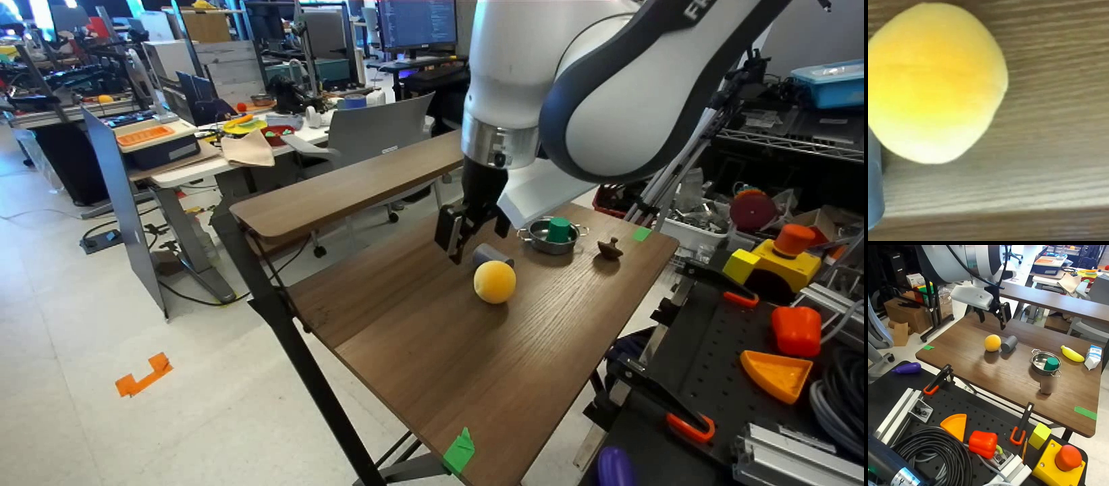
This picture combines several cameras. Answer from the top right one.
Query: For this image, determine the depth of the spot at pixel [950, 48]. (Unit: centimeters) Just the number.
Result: 17.3
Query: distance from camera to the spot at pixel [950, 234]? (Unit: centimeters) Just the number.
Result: 27.5
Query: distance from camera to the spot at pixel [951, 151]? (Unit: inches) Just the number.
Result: 7.2
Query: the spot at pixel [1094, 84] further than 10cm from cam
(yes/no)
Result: yes
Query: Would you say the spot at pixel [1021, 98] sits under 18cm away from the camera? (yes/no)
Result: no
